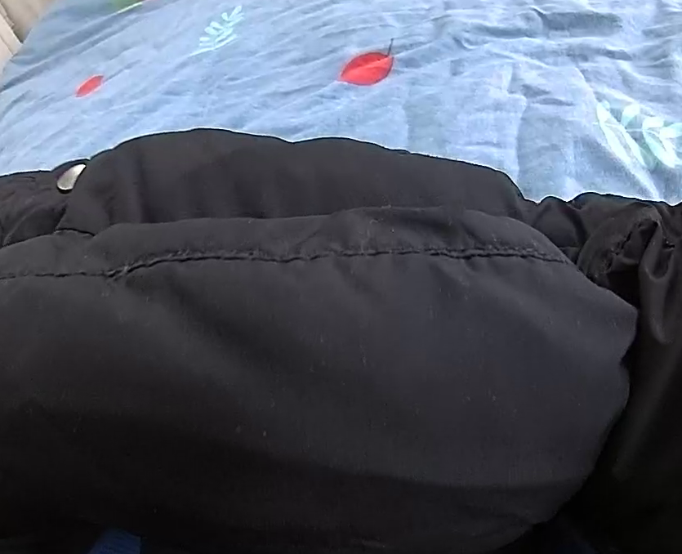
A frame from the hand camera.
Input: So how far away from us is point (314, 346) in this picture?
Output: Roughly 2.9 inches from the viewpoint.
Input: So how far away from us is point (303, 446) in this picture?
Output: Roughly 2.9 inches from the viewpoint.
Input: So how far away from us is point (275, 513) in this picture?
Output: Roughly 3.0 inches from the viewpoint.
Input: So how far away from us is point (139, 43) in this picture?
Output: Roughly 23.1 inches from the viewpoint.
Input: So how far away from us is point (620, 119) in this picture?
Output: Roughly 8.9 inches from the viewpoint.
